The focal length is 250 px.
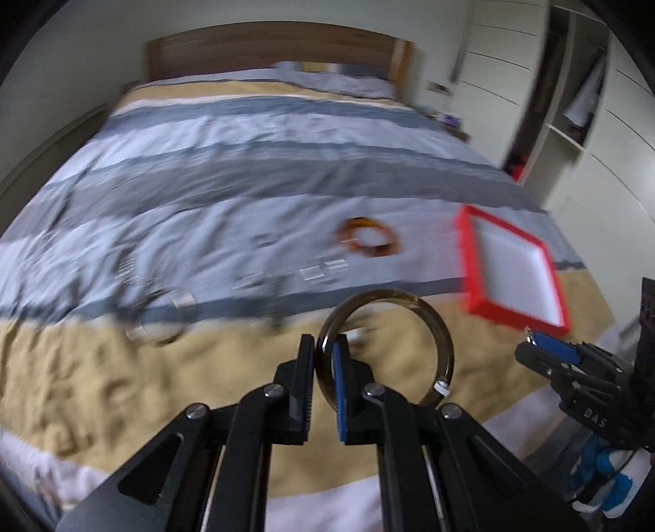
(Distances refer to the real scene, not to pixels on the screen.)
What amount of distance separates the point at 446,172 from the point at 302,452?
0.646m

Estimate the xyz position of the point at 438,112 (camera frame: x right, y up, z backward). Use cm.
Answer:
(93.6, 133.8, -158.6)

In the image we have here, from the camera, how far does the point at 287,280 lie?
273 mm

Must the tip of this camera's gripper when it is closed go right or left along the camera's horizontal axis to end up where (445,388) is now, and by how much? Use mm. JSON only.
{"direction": "right", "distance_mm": 61}

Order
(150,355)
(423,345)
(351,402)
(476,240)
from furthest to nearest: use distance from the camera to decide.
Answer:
(476,240), (423,345), (150,355), (351,402)

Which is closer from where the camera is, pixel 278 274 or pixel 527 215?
pixel 278 274

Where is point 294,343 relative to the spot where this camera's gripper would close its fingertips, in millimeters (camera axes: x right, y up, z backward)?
(-27, -28, -95)

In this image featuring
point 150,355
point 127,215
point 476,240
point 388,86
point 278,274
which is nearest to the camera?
point 150,355

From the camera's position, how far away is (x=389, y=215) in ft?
1.250

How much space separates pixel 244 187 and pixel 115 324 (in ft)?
0.936

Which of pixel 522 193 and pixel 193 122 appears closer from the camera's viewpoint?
pixel 522 193

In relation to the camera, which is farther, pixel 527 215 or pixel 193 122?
pixel 193 122

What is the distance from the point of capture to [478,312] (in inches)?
10.51

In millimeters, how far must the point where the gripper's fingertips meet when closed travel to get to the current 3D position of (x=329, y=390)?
30

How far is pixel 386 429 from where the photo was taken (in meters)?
0.060

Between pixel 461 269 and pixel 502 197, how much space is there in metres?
0.383

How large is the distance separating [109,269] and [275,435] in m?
0.321

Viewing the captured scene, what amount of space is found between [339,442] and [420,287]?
0.668 feet

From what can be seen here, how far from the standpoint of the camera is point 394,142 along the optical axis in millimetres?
640

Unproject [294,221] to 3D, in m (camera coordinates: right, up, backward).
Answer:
(-0.040, 0.074, -0.340)

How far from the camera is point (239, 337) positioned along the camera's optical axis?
223mm

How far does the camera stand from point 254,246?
0.980 ft

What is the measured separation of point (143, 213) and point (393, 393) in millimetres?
419

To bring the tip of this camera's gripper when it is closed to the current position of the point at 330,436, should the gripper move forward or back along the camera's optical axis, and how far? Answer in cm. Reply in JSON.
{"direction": "forward", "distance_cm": 3.7}

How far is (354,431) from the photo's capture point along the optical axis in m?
0.064

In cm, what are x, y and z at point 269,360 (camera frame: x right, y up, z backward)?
(-4.9, -7.5, -21.1)

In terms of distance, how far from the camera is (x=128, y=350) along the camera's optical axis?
18.6 centimetres
